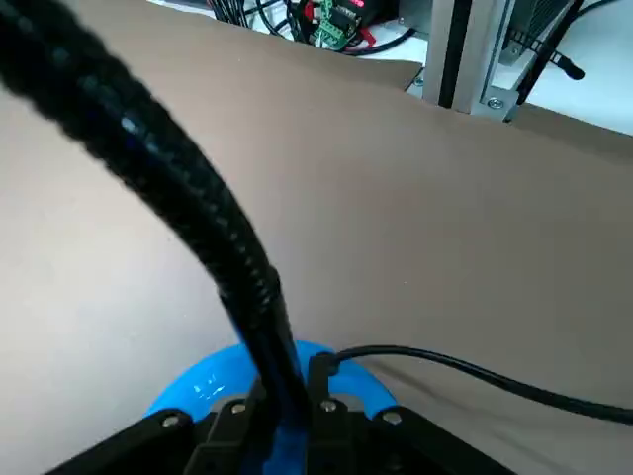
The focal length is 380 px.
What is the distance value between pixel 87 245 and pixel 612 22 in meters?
0.462

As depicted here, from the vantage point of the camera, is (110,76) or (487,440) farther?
(487,440)

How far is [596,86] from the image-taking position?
29.0 centimetres

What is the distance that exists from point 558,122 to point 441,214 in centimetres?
11.5

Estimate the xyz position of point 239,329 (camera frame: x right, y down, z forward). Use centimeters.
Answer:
(-1.6, 1.9, 8.0)

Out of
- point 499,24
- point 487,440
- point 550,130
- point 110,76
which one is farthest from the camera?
point 550,130

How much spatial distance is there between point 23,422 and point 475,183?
0.283 metres

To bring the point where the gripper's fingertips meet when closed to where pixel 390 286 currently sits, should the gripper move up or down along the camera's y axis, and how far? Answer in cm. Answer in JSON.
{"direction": "up", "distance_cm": 2.9}

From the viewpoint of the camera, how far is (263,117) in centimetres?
30.0

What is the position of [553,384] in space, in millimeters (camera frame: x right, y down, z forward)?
(107, 66, 173)

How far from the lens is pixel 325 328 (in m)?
0.202

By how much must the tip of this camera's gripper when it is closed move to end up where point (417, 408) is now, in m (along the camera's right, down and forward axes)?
(0.055, 0.023, 0.020)

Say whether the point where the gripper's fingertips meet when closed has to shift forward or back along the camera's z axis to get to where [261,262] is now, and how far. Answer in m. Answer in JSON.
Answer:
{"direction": "back", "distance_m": 0.087}

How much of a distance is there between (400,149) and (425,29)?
166 mm

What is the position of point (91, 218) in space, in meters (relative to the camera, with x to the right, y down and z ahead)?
(-0.158, -0.015, 0.266)

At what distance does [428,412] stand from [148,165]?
0.557 feet

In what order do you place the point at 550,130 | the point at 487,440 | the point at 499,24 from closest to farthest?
the point at 487,440, the point at 499,24, the point at 550,130

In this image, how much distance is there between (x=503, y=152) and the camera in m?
0.250

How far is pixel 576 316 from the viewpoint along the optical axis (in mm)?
189

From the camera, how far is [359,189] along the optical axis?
249 mm

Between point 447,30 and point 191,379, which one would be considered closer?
point 191,379

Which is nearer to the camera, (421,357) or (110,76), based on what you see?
(110,76)

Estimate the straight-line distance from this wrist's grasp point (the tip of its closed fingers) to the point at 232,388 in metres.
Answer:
0.031

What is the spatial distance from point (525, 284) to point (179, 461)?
0.596 feet

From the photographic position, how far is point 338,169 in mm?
260

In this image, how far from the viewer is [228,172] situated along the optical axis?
27.3 cm

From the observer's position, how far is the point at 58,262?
248 mm
